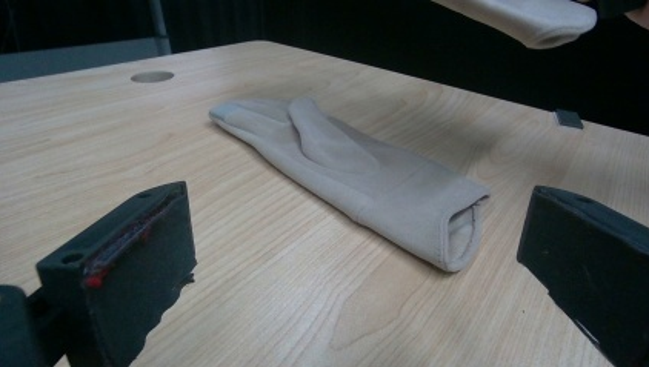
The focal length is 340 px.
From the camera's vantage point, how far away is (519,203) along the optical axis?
0.739 feet

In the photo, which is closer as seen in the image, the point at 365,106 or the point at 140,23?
the point at 365,106

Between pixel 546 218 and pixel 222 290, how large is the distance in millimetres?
133

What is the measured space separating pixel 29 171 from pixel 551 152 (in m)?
0.41

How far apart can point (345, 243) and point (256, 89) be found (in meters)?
0.27

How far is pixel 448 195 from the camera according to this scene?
0.23 m

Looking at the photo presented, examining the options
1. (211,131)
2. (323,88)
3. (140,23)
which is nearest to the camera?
(211,131)

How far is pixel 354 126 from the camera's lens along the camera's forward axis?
31.6 centimetres

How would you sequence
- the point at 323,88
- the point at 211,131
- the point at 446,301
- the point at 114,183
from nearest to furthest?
1. the point at 446,301
2. the point at 114,183
3. the point at 211,131
4. the point at 323,88

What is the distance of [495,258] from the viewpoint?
182mm

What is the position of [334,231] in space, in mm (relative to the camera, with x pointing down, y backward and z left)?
(28, -195, -6)

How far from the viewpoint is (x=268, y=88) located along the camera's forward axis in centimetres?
39.6

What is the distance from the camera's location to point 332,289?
16.0cm

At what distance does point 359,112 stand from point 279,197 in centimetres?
16.3

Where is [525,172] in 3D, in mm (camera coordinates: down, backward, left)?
(-8, -259, -157)

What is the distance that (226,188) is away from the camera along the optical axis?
0.741ft

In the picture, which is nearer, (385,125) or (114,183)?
(114,183)

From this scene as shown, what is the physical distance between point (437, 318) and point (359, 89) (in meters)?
0.31

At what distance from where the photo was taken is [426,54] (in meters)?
0.53

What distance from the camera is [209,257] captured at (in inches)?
6.81

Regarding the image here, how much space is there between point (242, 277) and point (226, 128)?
16.0cm

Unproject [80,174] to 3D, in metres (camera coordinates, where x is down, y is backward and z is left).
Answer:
(-0.006, -0.230, 0.169)

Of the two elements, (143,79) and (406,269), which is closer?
(406,269)
